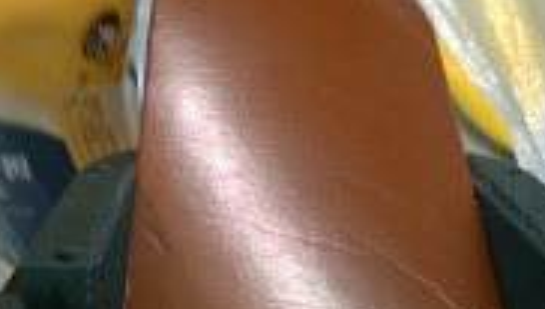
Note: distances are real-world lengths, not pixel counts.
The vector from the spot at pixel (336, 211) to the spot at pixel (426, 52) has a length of 41 millimetres.
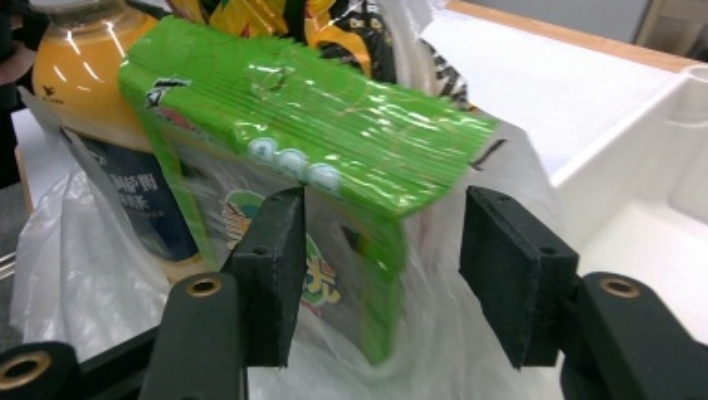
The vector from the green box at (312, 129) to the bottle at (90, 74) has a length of 85 millimetres.
